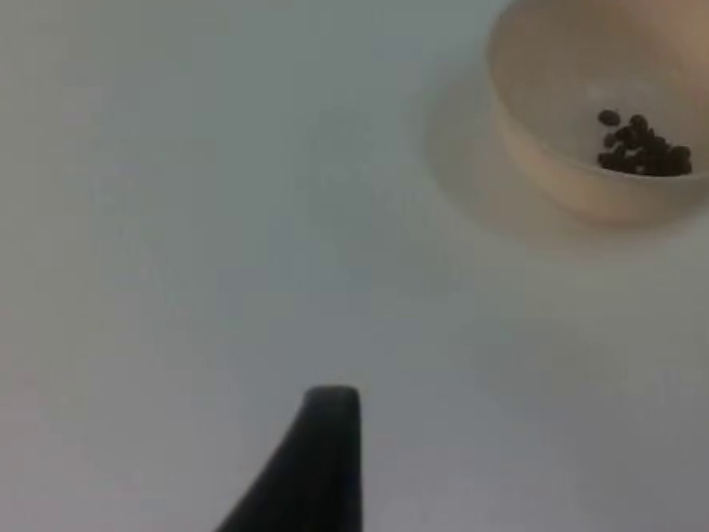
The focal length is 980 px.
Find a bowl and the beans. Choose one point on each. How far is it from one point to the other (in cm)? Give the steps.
Bowl: pixel (639, 92), depth ≈ 54.1 cm
Beans: pixel (642, 147), depth ≈ 50.9 cm
Offset across the image ≈ 3.2 cm
Depth offset = 54.1 - 50.9 = 3.2 cm
Straight-line distance = √(offset across the image² + depth offset²) = √(3.2² + 3.2²) = 4.5 cm
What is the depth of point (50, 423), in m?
0.416
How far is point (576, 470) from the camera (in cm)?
40.6
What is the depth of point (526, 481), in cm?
40.2
